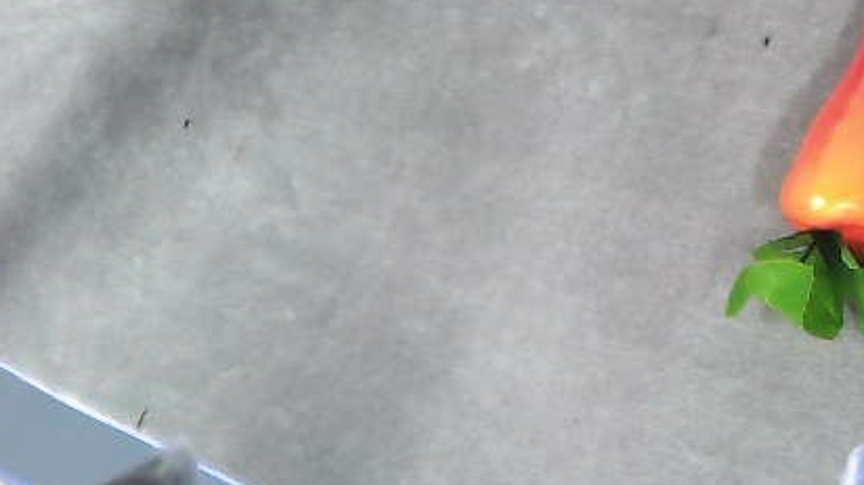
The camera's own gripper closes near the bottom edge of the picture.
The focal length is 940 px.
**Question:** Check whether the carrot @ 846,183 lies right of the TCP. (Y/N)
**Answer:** Y

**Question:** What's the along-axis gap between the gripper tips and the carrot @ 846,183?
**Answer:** 0.203 metres

